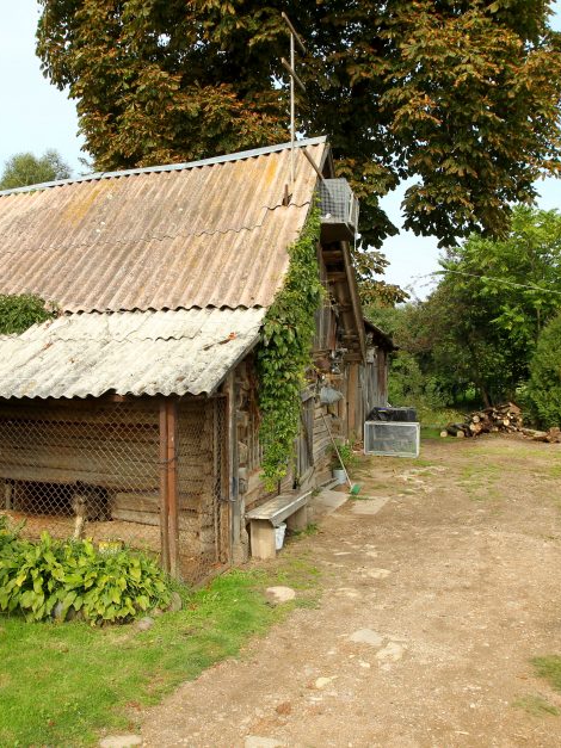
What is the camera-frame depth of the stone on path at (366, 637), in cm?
596.1
